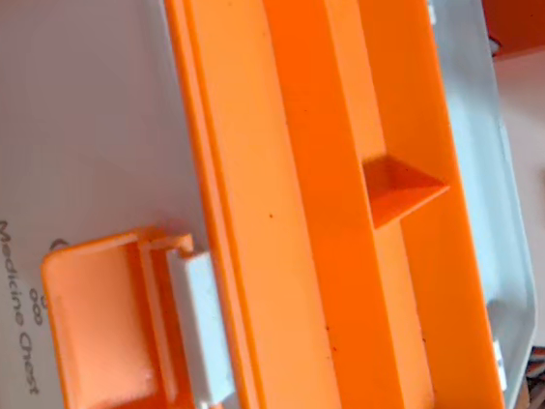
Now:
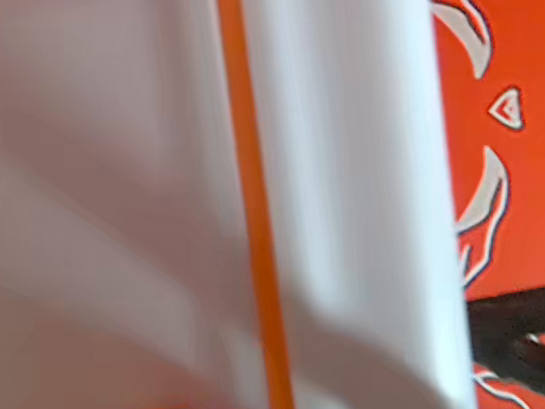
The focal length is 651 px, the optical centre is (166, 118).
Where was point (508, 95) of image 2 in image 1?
out of view
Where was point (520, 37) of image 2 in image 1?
out of view
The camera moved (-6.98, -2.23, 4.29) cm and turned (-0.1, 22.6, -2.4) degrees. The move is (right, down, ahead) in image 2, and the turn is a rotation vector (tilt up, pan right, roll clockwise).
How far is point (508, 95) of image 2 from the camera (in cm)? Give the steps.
Match in image 1: out of view, so can't triangulate
Depth by eye ≈ 71.1 cm
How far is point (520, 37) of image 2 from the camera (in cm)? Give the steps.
Match in image 1: out of view, so can't triangulate
Depth by eye ≈ 70.8 cm
